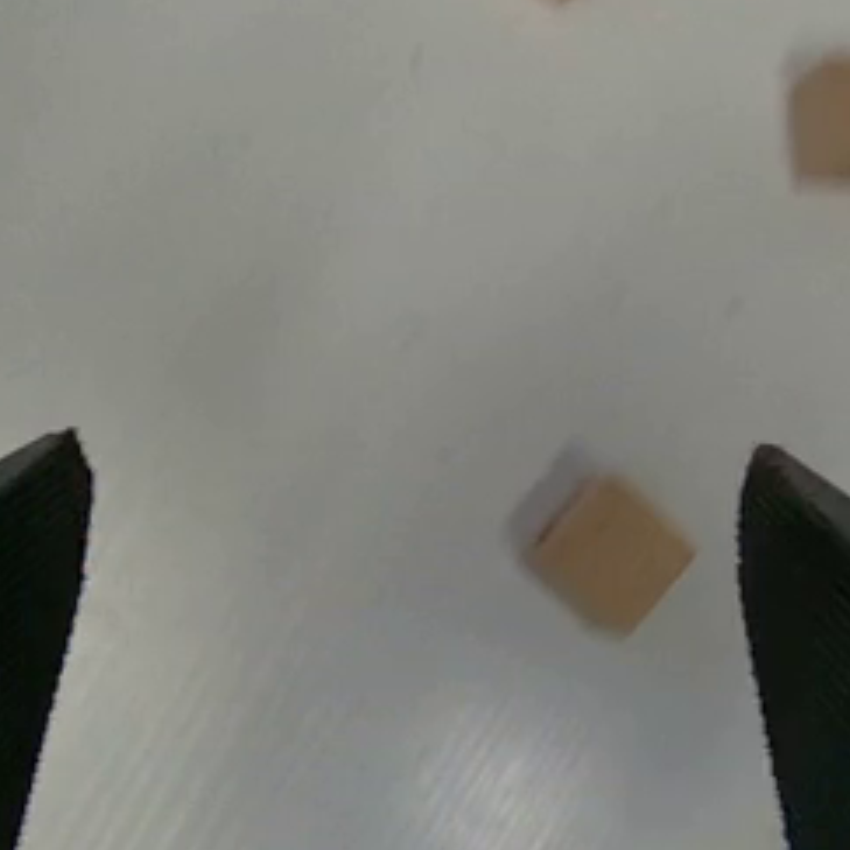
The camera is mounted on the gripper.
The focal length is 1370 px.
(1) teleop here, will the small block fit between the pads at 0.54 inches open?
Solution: No.
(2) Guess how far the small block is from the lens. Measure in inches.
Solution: Around 13.4 inches.
